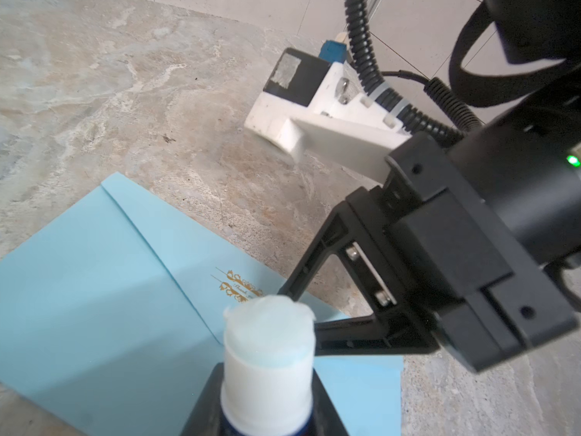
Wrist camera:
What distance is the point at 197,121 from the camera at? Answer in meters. approx. 0.236 m
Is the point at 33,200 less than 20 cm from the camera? yes
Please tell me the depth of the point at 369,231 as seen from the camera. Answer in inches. approx. 4.5 in
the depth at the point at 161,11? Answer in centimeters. approx. 34.7 cm
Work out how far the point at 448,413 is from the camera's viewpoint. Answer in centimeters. approx. 17.3 cm
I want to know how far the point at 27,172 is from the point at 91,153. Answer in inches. approx. 1.5 in
